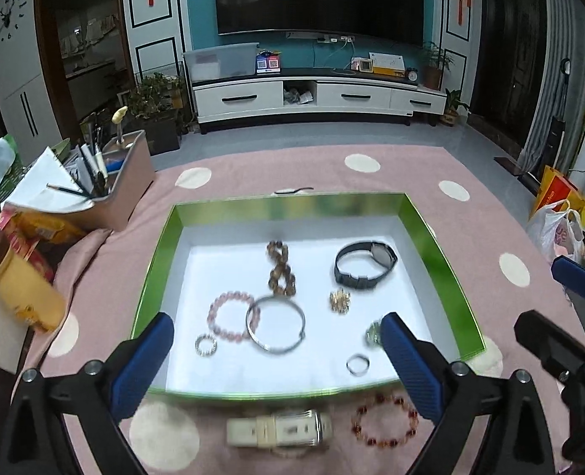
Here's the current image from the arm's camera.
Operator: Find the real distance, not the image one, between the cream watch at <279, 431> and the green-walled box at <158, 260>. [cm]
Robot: 18.2 centimetres.
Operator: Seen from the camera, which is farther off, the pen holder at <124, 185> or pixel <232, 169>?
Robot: Pixel <232, 169>.
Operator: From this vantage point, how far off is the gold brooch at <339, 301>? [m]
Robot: 0.260 metres.
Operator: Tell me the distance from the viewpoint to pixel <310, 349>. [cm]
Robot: 22.9 centimetres.
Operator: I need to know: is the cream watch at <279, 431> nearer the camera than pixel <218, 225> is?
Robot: Yep.
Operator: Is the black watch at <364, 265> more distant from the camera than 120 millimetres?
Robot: Yep.
